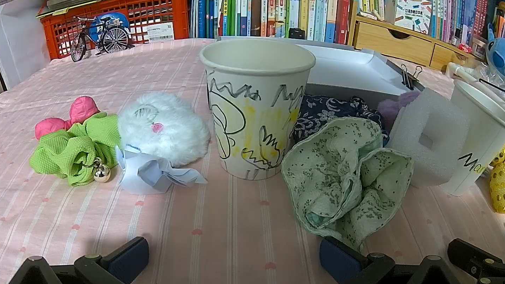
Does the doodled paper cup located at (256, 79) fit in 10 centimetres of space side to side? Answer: Yes
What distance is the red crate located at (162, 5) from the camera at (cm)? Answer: ~44.7 centimetres
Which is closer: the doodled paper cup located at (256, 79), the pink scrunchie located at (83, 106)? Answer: The doodled paper cup
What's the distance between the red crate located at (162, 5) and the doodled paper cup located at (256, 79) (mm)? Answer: ~465 millimetres
